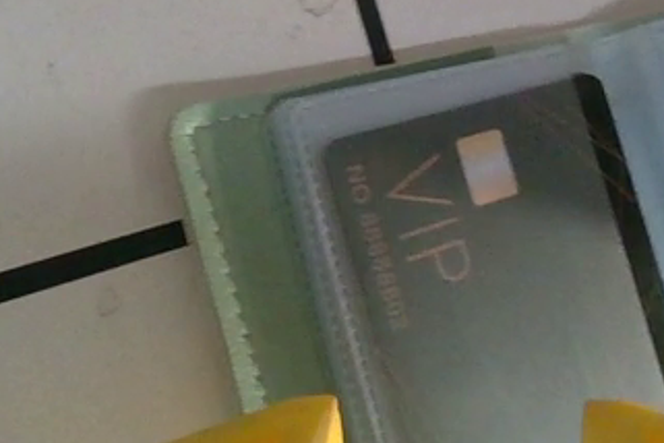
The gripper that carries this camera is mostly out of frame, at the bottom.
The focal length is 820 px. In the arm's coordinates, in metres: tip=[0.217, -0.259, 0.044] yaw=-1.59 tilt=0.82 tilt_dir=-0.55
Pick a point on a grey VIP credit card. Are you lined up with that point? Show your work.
Grey VIP credit card: at (489, 214)
Going straight down, the gripper lands at: (372, 418)
Gap right in the picture ≈ 0.019 m
Gap up in the picture ≈ 0.030 m
Picture right, in the arm's axes = (cos(yaw), sin(yaw)) = (cos(-1.59), sin(-1.59)) = (-0.019, -1.000)
Picture up, in the arm's axes = (-sin(yaw), cos(yaw)) = (1.000, -0.019)
Move = gap right × picture right + gap up × picture up = 0.019 × (-0.019, -1.000) + 0.030 × (1.000, -0.019) = (0.030, -0.020) m
Goal = tip + move = (0.217, -0.259) + (0.030, -0.020) = (0.247, -0.279) m
Distance to move = √(0.030² + (-0.020)²) = 0.036 m
Lined up (within 0.02 m)? 0.036 ≥ 0.02, so no
